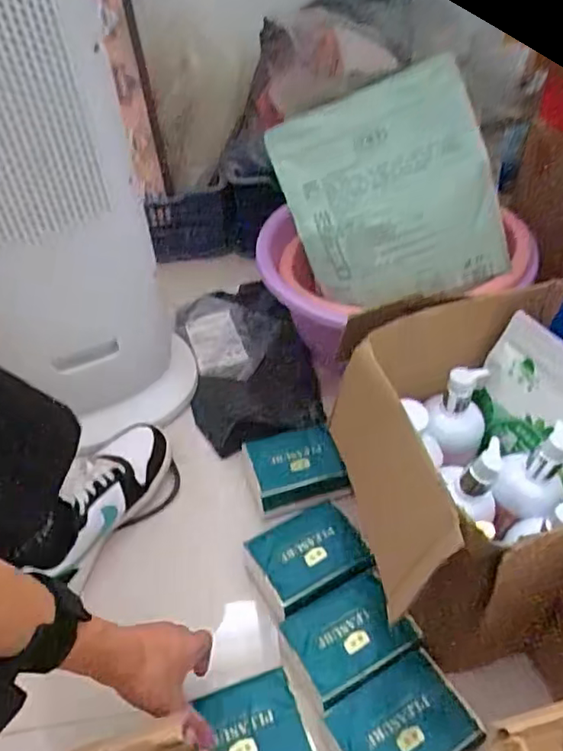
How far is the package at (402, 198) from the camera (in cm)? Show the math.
Edges: (376, 81), (456, 294)
True span ≈ 26.5 cm
Apparent span = sqrt((456 - 376)^2 + (294 - 81)^2) = 228 px
Focal length ≈ 590 px
Distance = focal length * true span / apparent span = 590 * 26.5 / 228 = 68.6 cm
